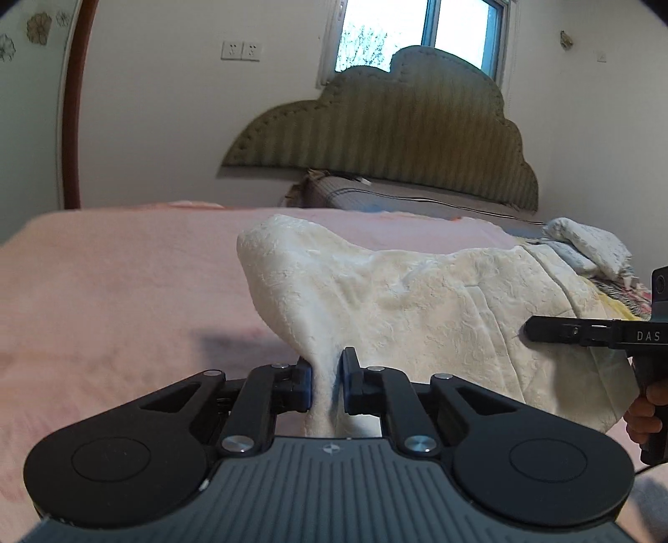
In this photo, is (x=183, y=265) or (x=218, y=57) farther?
(x=218, y=57)

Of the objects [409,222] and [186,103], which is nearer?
[409,222]

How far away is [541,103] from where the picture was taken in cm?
150.3

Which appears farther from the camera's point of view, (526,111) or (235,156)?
(526,111)

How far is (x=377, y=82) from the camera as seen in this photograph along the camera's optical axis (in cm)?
124.3

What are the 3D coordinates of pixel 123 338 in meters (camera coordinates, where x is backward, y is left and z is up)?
(-0.240, 0.192, -0.054)

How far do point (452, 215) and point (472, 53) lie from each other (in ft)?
3.888

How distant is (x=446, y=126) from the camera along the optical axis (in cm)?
143.9

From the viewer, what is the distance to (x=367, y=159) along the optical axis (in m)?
1.419

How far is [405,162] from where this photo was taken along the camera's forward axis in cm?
148.4

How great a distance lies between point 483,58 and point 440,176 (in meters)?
0.892

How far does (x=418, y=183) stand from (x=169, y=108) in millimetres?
1276

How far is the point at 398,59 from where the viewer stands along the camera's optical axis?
121.9cm

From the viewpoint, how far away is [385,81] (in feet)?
4.100

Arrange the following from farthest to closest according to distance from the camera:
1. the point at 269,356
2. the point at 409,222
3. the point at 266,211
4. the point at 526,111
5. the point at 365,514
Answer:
the point at 526,111 → the point at 409,222 → the point at 266,211 → the point at 269,356 → the point at 365,514

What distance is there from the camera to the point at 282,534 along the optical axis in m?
0.037

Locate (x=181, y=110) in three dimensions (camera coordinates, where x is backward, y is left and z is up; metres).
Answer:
(-1.077, 0.634, 0.716)

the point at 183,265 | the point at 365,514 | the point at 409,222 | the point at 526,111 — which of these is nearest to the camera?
the point at 365,514

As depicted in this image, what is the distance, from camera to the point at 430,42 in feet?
4.163

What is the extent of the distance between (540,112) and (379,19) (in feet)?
4.071

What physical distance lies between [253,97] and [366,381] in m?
1.377

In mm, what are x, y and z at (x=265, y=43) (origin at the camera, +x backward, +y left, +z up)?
(-1055, 286, 1030)

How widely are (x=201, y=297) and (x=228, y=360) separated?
0.106 m
